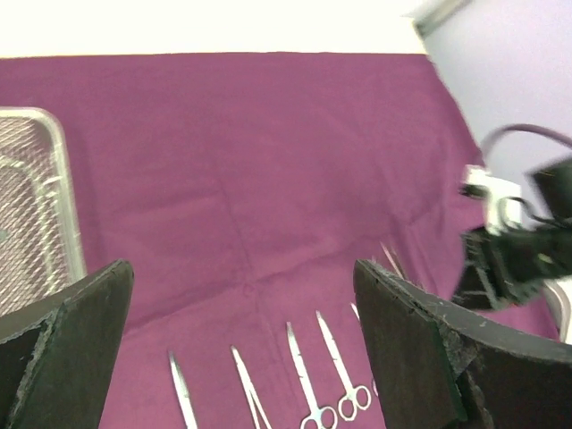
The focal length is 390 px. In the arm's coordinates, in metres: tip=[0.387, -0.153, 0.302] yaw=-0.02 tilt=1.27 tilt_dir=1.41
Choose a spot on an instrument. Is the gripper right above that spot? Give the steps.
Instrument: at (315, 411)
Going straight down, the gripper lands at: (124, 324)
Error right in the picture ≈ 0.229 m
Error up in the picture ≈ -0.089 m
Picture right, in the arm's axes = (cos(yaw), sin(yaw)) = (cos(-0.02), sin(-0.02)) = (1.000, -0.020)
Picture up, in the arm's axes = (-sin(yaw), cos(yaw)) = (0.020, 1.000)
Move = error right * picture right + error up * picture up = 0.229 * (1.000, -0.020) + (-0.089) * (0.020, 1.000) = (0.227, -0.094) m
New position = tip + move = (0.387, -0.153) + (0.227, -0.094) = (0.614, -0.247) m
Length of the move = sqrt(0.227^2 + (-0.094)^2) = 0.246 m
Lined up (within 0.02 m)? 0.246 >= 0.02, so no
